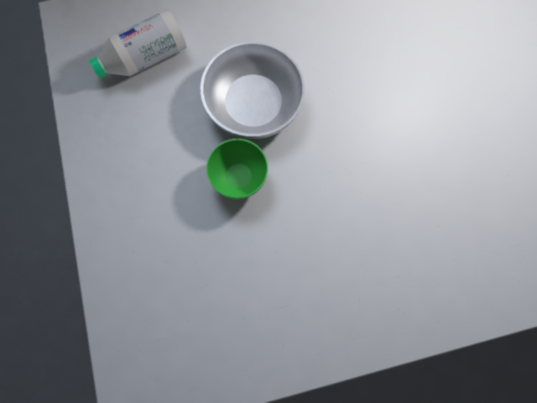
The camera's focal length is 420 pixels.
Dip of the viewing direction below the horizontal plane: 76°
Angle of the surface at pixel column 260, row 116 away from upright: 90°
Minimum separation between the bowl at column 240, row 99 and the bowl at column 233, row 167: 0.006 metres
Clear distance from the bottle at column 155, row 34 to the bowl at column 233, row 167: 0.174 metres
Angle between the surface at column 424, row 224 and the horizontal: 0°
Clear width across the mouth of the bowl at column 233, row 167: 0.083 metres
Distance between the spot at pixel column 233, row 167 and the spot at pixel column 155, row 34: 0.227 metres
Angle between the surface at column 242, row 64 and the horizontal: 38°
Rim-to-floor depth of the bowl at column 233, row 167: 0.040 metres
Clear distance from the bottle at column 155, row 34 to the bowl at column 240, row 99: 0.054 metres
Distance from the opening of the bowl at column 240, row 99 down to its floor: 0.040 metres
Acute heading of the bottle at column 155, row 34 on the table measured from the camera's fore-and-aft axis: 55°
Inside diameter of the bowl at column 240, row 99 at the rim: 0.147 metres
